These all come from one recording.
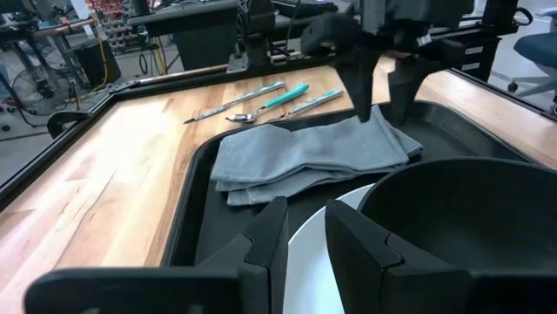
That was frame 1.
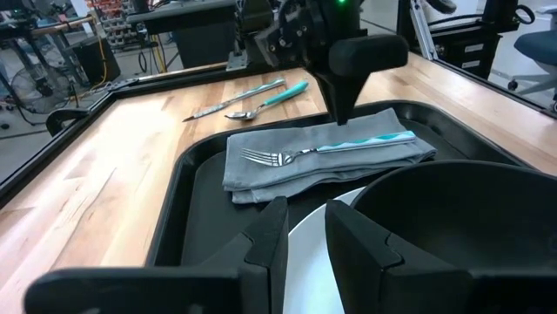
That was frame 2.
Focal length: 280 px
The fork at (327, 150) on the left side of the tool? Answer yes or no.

no

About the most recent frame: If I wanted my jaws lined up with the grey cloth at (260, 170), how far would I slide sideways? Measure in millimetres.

left 34mm

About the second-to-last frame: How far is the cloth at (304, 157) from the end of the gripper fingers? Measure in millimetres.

223mm

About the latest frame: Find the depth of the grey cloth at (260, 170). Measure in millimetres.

326mm

